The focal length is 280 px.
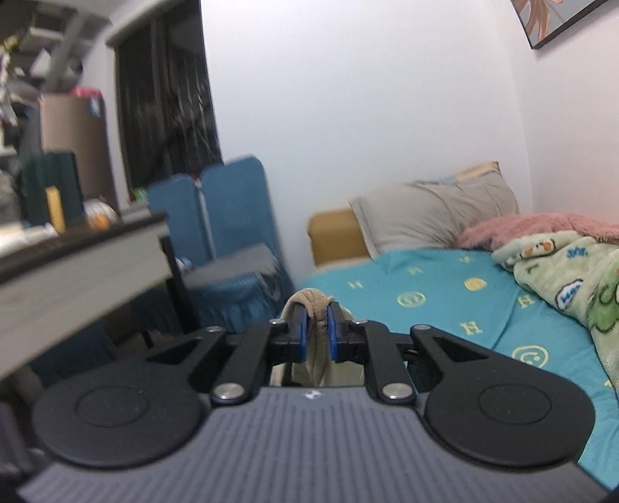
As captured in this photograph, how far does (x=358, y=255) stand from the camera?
1174 mm

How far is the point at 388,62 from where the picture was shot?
1135mm

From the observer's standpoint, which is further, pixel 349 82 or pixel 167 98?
pixel 167 98

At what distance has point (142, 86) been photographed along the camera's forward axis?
5.122 feet

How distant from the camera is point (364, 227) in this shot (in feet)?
3.774

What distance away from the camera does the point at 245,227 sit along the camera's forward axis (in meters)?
1.438

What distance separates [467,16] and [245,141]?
1351 mm

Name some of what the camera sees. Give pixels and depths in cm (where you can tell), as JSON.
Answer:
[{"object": "green blanket", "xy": [572, 278]}, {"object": "rolled tan hem", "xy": [312, 300], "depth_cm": 12.9}, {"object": "pillow", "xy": [437, 220], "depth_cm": 102.6}]

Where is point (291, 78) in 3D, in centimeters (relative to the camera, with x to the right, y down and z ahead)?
(-11.2, -79.0, 126.2)

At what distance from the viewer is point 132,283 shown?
26.34 inches

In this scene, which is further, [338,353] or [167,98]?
[167,98]

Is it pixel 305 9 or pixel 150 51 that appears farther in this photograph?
pixel 150 51

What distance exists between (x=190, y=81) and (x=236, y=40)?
0.428 meters

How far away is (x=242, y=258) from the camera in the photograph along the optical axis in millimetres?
1347

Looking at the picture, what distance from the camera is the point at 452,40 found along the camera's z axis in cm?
102.2

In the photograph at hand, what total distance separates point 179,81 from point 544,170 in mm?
2105

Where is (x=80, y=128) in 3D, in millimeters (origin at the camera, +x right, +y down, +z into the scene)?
(-1570, -742, 1352)

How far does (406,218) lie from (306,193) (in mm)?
524
